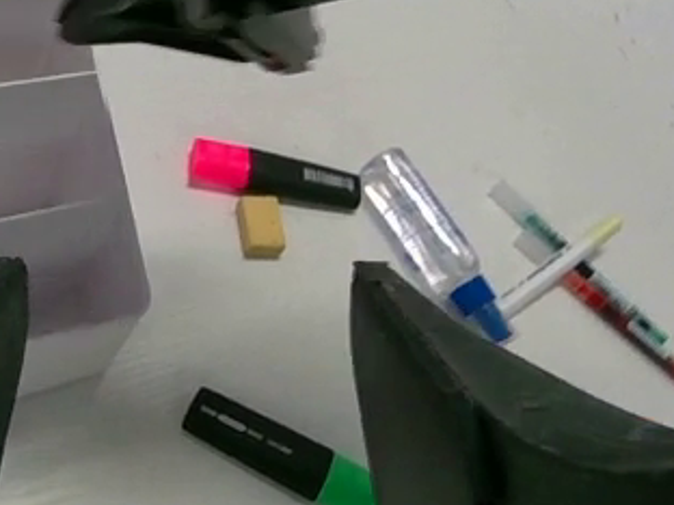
[request] Tell me which of the spot at pixel [303, 257] and the spot at pixel [258, 467] sits nearer to the lens.
[reply] spot at pixel [258, 467]
[request] Tell me whether the spot at pixel [670, 309] is closer to the camera than the spot at pixel [78, 320]. Reply YES or NO.
[reply] NO
[request] How far away from the viewer does the spot at pixel [111, 355] sit? Use mm. Digits only.
[reply] 391
[request] How far is the spot at pixel [523, 279] away from the spot at pixel [303, 257]? Use mm. Digits only.
[reply] 148
[request] Give me the depth of the spot at pixel [418, 52]. Use mm. Digits only.
[reply] 616
[request] Give me the depth of the spot at pixel [523, 279]. Use mm. Digits only.
[reply] 552
[request] If you stretched a string from the spot at pixel [111, 355] straight to the spot at pixel [670, 309], how long would it be? Use mm. Digits only.
[reply] 377
